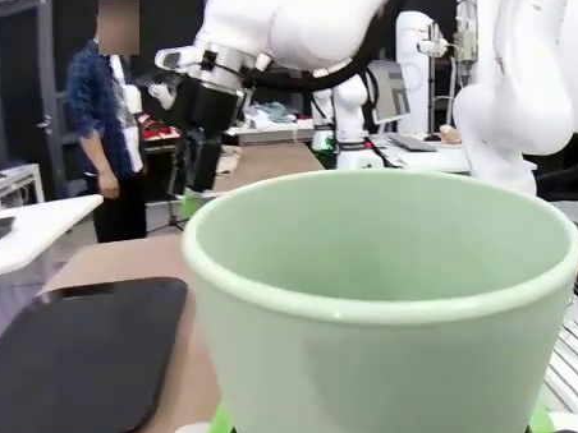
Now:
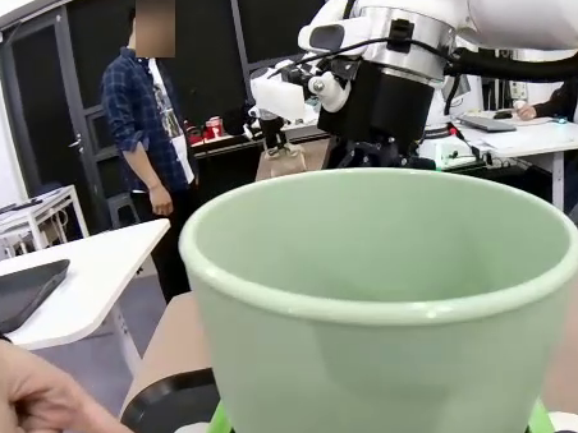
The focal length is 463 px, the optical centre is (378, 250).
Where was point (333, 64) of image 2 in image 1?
[170, 78]
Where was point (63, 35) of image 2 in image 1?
[45, 17]
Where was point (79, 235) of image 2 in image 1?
hidden
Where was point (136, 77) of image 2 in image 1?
[98, 70]
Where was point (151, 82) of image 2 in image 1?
[111, 75]
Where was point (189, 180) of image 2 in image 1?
[137, 169]
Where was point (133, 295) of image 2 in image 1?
hidden
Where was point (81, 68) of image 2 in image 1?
[57, 52]
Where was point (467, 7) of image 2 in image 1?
[267, 38]
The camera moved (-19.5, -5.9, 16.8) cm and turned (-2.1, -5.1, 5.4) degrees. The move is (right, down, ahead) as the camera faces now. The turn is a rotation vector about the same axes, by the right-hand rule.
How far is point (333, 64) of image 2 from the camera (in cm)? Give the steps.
Match in image 1: (170, 78)
Lens distortion: too large to triangulate
Depth ≈ 35.8 cm
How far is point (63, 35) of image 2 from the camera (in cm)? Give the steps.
Match in image 1: (45, 17)
Lens distortion: too large to triangulate
Depth ≈ 367.0 cm
